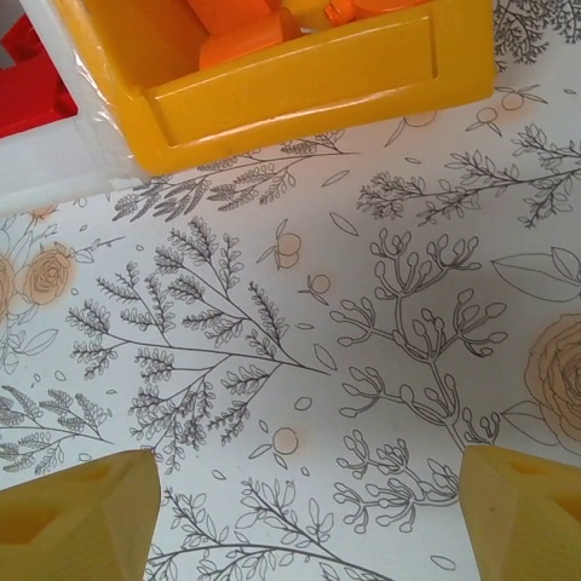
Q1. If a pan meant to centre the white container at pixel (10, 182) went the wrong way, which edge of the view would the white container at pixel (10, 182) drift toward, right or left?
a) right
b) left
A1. b

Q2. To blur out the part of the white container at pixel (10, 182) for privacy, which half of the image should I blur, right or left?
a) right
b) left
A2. b

